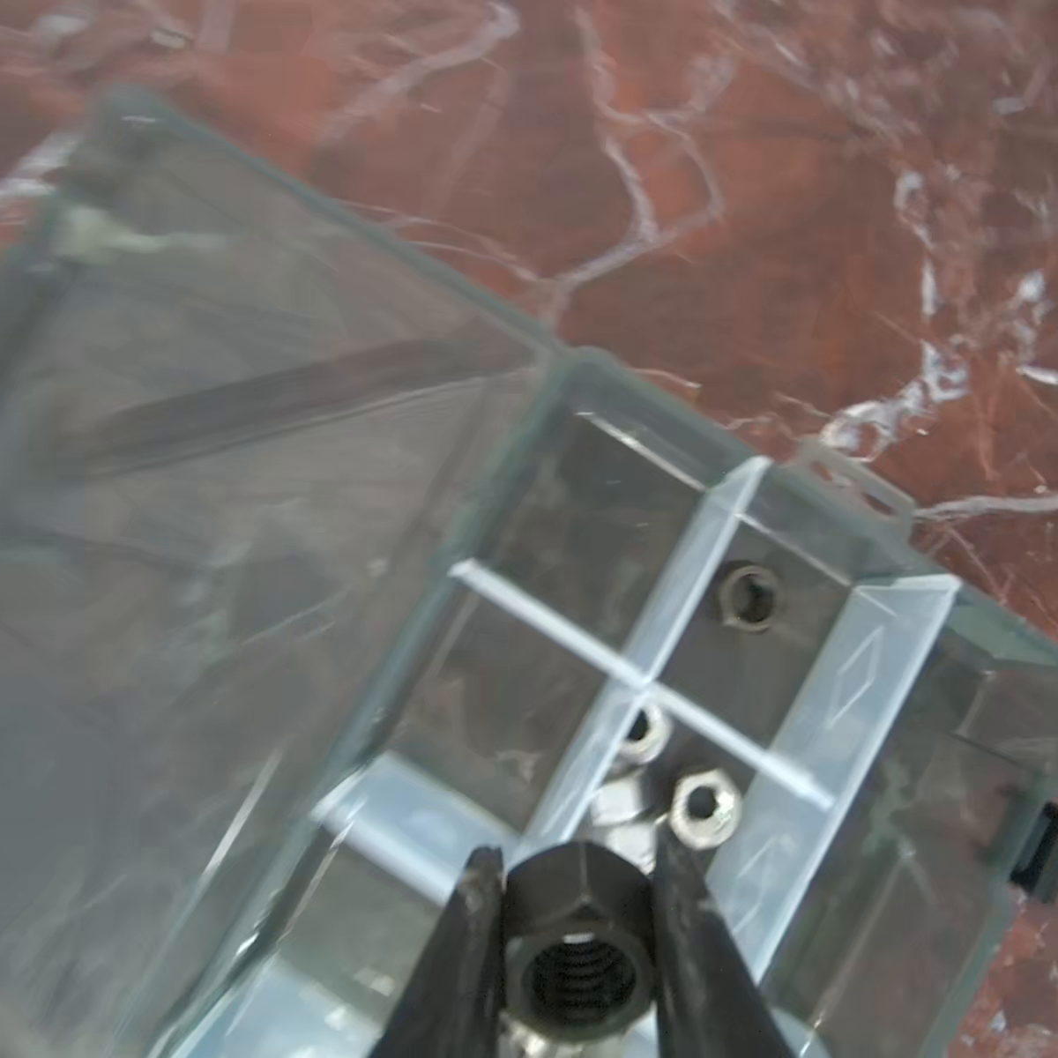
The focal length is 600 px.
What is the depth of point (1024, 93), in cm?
25.1
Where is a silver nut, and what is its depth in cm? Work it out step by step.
Location: (707, 795)
Edges: (670, 809), (741, 809)
Size in the image = 741 − 670 = 71 px
True size ≈ 2.6 cm
Distance from the camera = focal length × true size / size in the image = 600 × 2.6 / 71 = 22.0 cm
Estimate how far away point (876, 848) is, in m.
0.227
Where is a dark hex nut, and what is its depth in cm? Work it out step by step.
Location: (577, 897)
Edges: (506, 944), (651, 938)
Size in the image = √((651 − 506)² + (944 − 938)²) = 145 px
True size ≈ 1.8 cm
Distance from the camera = focal length × true size / size in the image = 600 × 1.8 / 145 = 7.4 cm
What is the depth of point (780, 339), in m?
0.240
